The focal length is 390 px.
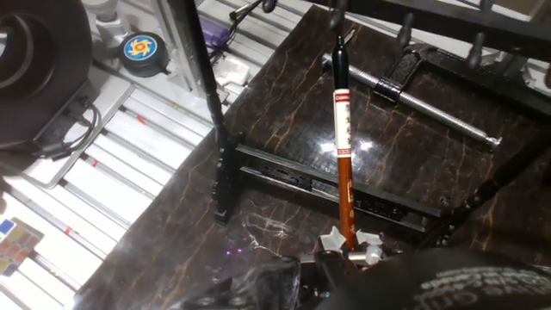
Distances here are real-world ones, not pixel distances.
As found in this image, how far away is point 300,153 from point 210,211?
0.481 ft

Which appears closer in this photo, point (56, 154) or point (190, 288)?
point (190, 288)

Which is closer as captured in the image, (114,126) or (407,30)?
(407,30)

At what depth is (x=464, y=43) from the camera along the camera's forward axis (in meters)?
0.654

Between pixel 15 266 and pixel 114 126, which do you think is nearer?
pixel 15 266

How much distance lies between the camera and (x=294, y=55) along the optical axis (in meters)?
0.637

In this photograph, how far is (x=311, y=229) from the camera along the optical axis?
1.630ft

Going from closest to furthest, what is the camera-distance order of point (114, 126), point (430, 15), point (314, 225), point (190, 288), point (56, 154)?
point (430, 15) → point (190, 288) → point (314, 225) → point (56, 154) → point (114, 126)

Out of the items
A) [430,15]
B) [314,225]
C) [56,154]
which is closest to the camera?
[430,15]

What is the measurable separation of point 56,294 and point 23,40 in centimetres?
32.3

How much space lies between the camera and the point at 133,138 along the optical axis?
56.7cm

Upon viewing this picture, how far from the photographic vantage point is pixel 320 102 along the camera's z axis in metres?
0.591

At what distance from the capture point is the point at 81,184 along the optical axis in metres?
0.532

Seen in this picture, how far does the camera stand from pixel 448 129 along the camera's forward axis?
56.7 centimetres

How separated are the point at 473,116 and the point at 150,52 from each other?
0.500 meters

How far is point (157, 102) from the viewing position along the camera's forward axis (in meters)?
0.597

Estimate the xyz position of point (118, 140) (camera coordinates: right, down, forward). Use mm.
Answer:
(-235, -24, 564)

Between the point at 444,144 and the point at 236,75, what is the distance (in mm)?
326

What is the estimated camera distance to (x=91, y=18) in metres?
0.630

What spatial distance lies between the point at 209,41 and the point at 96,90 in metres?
0.189

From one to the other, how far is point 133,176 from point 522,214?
0.518m

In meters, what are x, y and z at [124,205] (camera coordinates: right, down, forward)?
(-0.207, 0.063, 0.517)

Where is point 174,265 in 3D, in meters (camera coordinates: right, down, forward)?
(-0.130, 0.132, 0.476)
